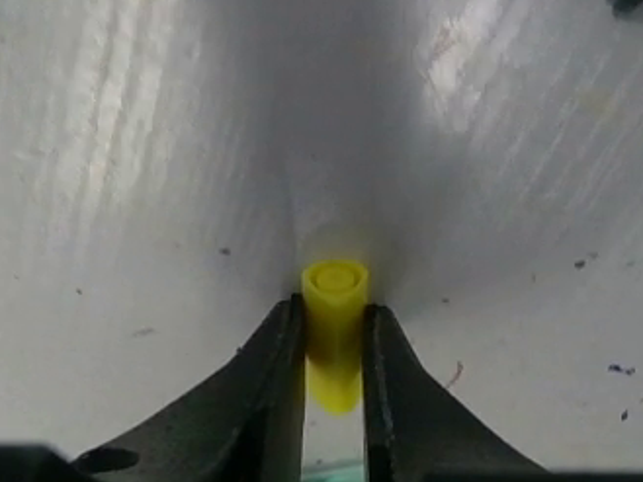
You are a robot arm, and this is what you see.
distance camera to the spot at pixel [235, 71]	4.7 inches.
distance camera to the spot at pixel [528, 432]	6.8 inches.
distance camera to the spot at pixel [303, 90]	4.8 inches.
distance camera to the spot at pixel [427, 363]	6.3 inches.
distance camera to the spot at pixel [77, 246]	5.5 inches.
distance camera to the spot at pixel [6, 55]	4.6 inches.
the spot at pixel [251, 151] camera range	5.0 inches.
